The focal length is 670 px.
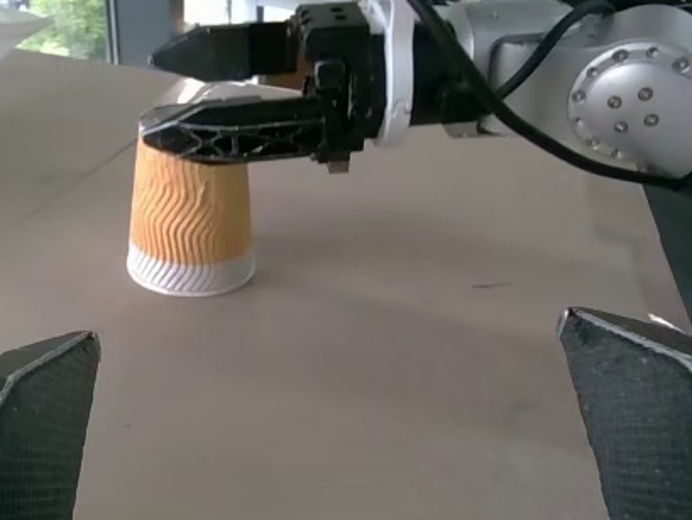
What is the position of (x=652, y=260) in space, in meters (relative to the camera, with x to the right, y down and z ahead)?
(0.182, 0.001, 0.420)

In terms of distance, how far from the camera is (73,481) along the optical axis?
82 mm

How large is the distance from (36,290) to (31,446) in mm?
279

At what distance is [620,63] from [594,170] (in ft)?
0.140

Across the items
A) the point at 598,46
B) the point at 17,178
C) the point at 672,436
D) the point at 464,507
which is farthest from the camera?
the point at 17,178

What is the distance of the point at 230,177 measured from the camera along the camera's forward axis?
0.320 m

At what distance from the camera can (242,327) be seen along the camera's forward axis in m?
0.315

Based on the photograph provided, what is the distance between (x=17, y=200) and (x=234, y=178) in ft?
0.557

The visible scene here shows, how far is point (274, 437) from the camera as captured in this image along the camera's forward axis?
0.252m

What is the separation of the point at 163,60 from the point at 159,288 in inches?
4.59

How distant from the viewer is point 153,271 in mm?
332

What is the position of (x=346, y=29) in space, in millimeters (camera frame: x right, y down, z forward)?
(-1, -92, 278)

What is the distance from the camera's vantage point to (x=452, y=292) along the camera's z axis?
361 millimetres

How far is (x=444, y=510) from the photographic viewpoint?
0.756 ft

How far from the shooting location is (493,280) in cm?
37.6

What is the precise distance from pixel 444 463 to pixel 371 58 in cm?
16.3

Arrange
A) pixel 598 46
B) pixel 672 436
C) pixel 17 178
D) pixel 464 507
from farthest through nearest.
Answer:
1. pixel 17 178
2. pixel 598 46
3. pixel 464 507
4. pixel 672 436

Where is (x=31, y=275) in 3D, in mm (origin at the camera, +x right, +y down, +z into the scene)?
(-164, 8, 333)

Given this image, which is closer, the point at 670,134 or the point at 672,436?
the point at 672,436

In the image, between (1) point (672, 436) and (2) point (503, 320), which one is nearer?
(1) point (672, 436)

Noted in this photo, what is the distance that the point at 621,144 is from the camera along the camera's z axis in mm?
297

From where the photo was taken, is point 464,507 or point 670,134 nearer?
point 464,507
